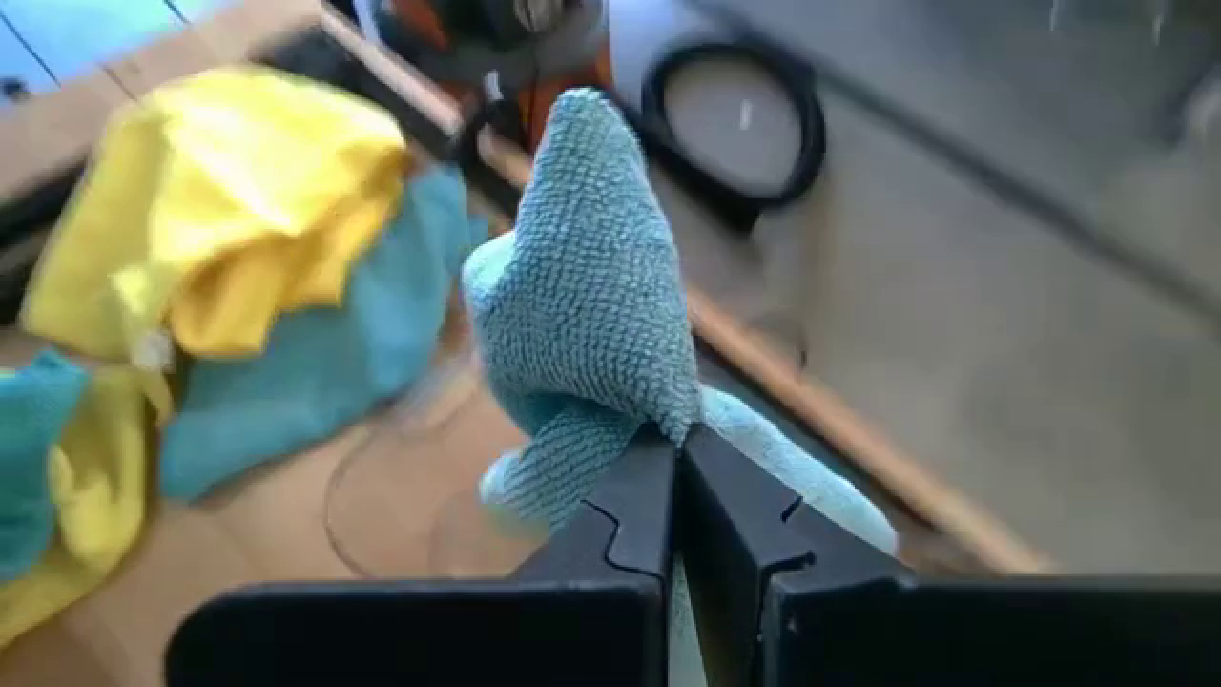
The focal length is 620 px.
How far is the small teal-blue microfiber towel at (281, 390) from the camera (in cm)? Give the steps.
Actual size ≈ 24.2 cm
Edge pixels: (163, 490), (484, 220)
Size in the image = √((484 − 163)² + (490 − 220)²) = 419 px
Distance = focal length × actual size / size in the image = 620 × 24.2 / 419 = 35.8 cm
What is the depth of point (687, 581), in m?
0.091
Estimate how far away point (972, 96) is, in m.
1.687
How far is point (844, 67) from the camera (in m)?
1.718
